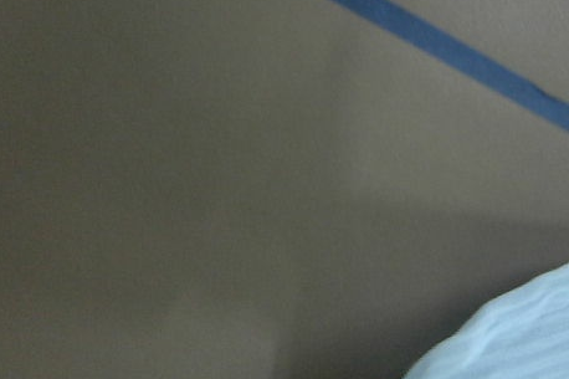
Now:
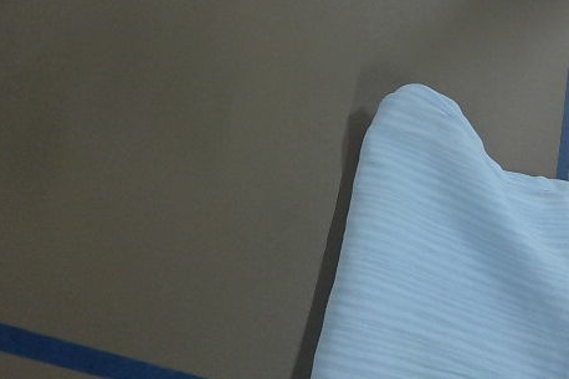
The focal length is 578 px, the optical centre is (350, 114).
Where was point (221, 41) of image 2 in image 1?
out of view
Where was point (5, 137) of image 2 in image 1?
out of view
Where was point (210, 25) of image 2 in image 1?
out of view
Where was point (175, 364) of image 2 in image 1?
out of view
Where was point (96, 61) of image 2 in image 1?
out of view
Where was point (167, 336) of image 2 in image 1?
out of view
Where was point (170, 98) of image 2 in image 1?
out of view
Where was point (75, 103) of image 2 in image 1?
out of view
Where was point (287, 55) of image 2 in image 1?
out of view
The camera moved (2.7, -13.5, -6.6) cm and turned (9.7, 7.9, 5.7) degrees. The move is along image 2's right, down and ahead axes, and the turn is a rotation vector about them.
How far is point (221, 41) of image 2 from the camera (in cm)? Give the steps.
Same point in image 1: out of view, so can't triangulate
Estimated depth ≈ 31.2 cm
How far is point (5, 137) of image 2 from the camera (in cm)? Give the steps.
Same point in image 1: out of view, so can't triangulate
Estimated depth ≈ 25.6 cm
